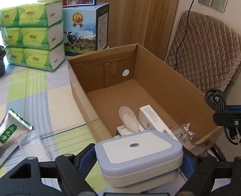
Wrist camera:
distance camera the open cardboard box located at x=185, y=82 The camera sees the open cardboard box located at x=185, y=82 at a depth of 35.7 cm.
Which is nearer in depth, the quilted chair located at x=206, y=50 or the white carton located at x=153, y=118? From the camera's viewpoint, the closer of the quilted chair located at x=206, y=50 and the white carton located at x=153, y=118 is the white carton.
camera to the white spoon located at x=128, y=118 distance pls Relative to the camera, the white spoon located at x=128, y=118 sits at a depth of 37.9 cm.
How far away from the viewer does point x=185, y=41 sit? The distance from the camera to point x=185, y=41 comes out to 81.4 cm.
please estimate depth for point x=131, y=81 The distance between the lens and point x=131, y=81 is 55.1 cm.
Let me know the depth of point x=68, y=167. The distance from the camera to point x=68, y=167 is 8.2 cm.
Depth estimate for point x=229, y=84, please. Point x=229, y=84 lies at roughly 67.6 cm from the camera.
